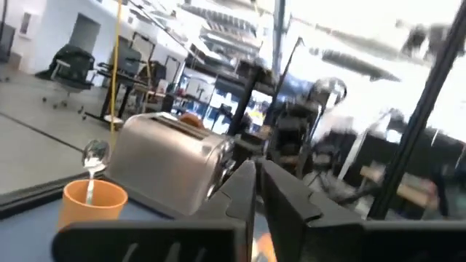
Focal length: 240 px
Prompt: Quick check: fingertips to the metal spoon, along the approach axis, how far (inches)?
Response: Approximately 8.9 inches

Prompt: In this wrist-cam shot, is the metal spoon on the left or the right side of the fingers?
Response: Left

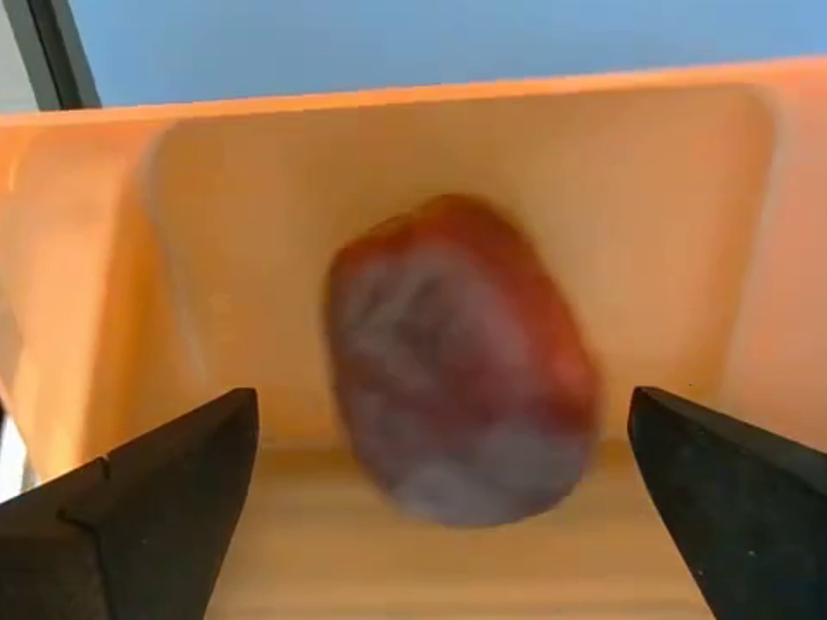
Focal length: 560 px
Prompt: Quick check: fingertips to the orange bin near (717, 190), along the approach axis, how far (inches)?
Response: Approximately 2.1 inches

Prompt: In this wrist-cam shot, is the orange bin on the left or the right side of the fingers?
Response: Right

